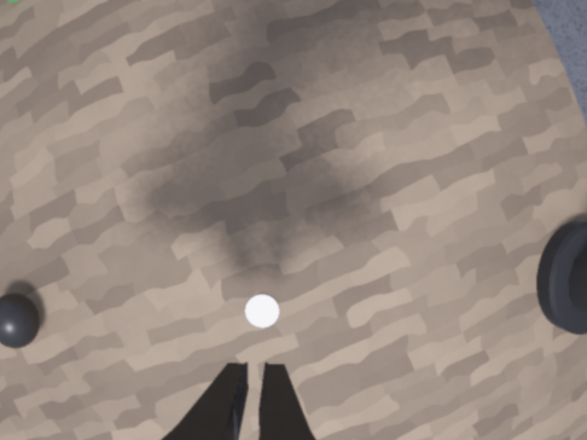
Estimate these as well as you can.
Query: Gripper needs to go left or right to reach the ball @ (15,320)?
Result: left
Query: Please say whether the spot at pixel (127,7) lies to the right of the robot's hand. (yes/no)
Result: No
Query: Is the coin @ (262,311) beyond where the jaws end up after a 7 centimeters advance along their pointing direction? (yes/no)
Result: Yes
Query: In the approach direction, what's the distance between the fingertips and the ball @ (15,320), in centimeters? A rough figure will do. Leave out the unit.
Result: 7
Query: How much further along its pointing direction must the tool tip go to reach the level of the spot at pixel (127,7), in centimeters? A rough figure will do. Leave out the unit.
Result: 10
